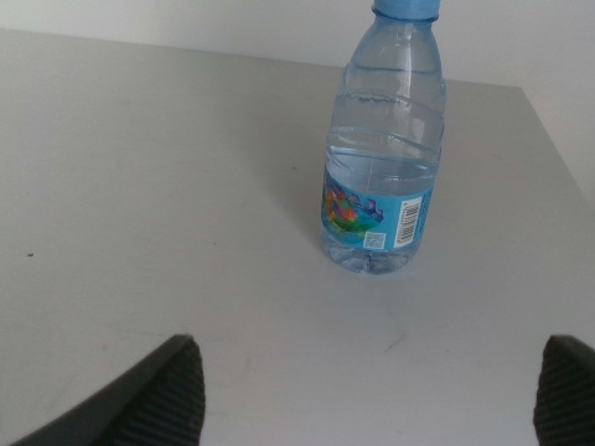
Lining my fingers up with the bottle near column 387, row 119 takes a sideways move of 1.4 cm right.
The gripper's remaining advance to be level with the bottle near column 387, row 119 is 18.6 cm.
